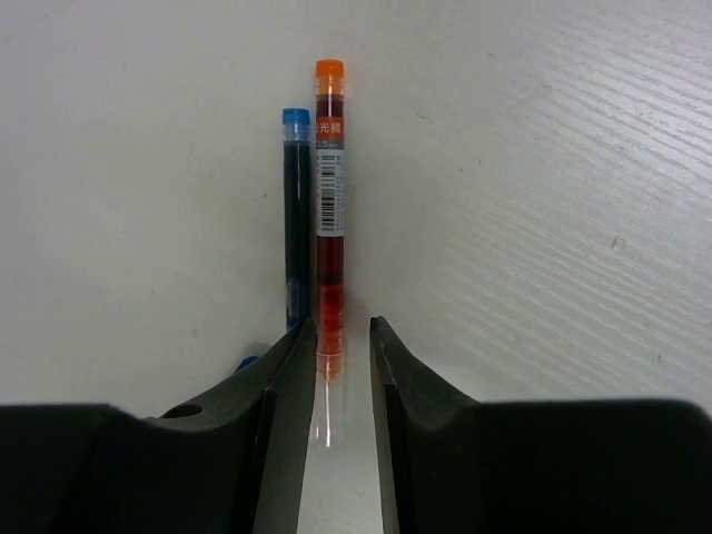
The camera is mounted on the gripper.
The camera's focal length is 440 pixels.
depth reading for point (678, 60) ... 13 cm
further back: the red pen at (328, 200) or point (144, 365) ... point (144, 365)
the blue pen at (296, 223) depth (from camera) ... 15 cm
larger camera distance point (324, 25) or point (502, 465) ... point (324, 25)
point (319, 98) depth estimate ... 15 cm
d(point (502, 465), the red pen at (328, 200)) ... 12 cm
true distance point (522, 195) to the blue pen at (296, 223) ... 8 cm
